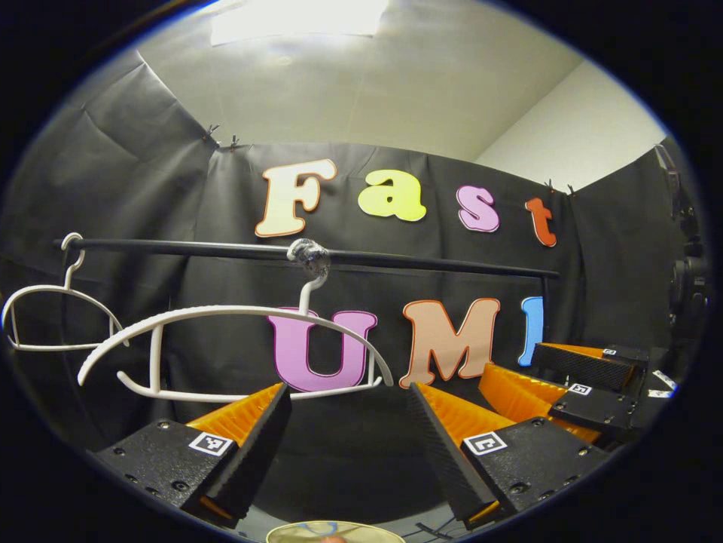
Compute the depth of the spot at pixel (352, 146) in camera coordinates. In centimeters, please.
93.9 cm
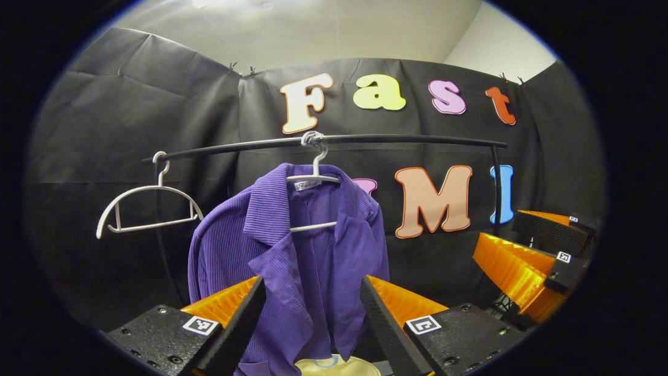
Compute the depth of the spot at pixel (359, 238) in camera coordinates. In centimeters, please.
35.5 cm
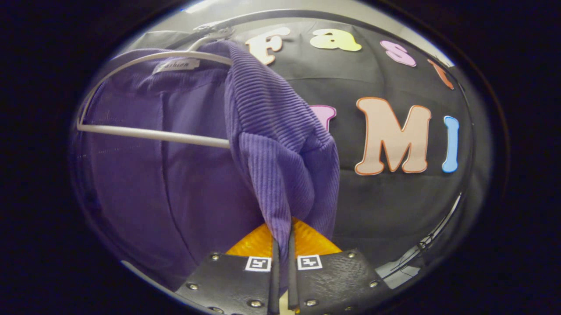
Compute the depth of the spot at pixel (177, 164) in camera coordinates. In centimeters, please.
10.7 cm
